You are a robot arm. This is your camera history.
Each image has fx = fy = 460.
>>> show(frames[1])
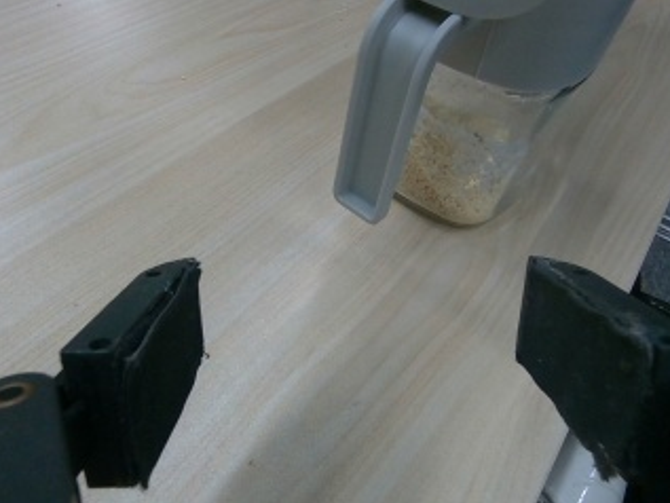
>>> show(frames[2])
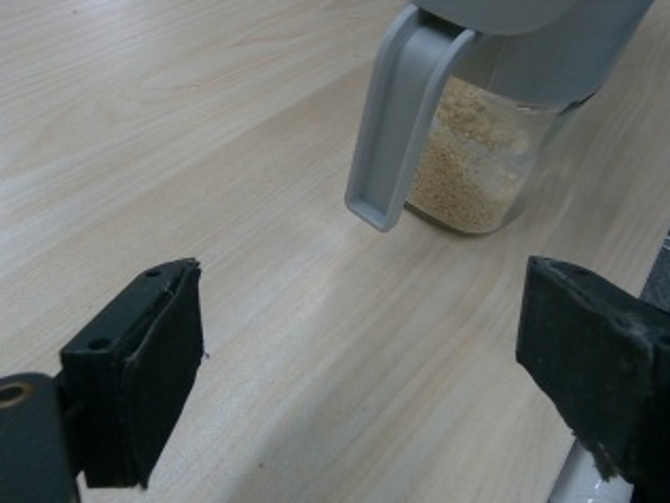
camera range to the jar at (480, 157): 17 cm.
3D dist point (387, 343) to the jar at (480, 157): 8 cm.
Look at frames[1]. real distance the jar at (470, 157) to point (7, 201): 19 cm.
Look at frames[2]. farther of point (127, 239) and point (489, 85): Point (127, 239).
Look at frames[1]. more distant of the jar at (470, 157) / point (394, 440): The jar at (470, 157).
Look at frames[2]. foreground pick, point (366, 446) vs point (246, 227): Point (366, 446).
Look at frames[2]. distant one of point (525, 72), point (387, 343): Point (387, 343).
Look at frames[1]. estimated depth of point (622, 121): 27 cm.
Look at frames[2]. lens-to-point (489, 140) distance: 17 cm.
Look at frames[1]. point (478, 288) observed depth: 18 cm.
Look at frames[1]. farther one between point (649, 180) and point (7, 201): Point (649, 180).
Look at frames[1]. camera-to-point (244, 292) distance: 17 cm.
